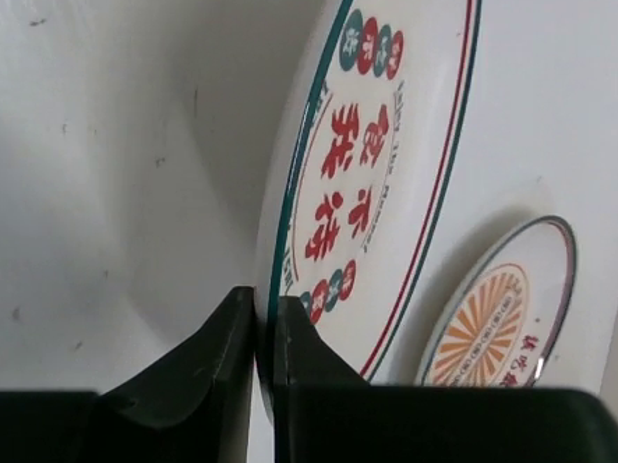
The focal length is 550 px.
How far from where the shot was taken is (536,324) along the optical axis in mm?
449

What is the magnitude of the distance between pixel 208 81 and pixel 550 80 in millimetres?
249

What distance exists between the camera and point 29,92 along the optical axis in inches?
5.93

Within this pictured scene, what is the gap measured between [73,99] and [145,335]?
0.09 meters

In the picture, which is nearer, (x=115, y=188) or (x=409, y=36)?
(x=115, y=188)

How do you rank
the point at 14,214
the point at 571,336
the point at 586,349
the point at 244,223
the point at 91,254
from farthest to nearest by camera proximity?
1. the point at 586,349
2. the point at 571,336
3. the point at 244,223
4. the point at 91,254
5. the point at 14,214

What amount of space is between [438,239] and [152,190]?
186 millimetres

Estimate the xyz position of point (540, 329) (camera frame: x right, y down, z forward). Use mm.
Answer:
(189, 81, 453)

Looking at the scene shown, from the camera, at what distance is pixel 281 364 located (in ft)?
0.30

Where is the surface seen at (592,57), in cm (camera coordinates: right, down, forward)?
(19.1, -11.7, 37.7)

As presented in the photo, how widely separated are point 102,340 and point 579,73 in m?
0.34

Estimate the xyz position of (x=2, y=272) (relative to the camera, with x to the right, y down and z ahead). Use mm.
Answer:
(-93, 12, 161)

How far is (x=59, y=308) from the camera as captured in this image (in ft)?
0.58

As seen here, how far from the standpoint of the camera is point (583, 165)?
429mm

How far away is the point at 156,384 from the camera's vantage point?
0.268ft

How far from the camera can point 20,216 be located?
0.524 feet

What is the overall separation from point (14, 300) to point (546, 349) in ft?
1.37

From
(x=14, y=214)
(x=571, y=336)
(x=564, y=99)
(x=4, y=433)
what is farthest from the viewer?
(x=571, y=336)

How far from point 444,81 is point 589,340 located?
1.561ft

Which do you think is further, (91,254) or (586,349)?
(586,349)

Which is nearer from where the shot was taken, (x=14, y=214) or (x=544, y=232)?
(x=14, y=214)

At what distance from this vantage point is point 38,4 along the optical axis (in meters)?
0.14

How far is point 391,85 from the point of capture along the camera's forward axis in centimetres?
21.3
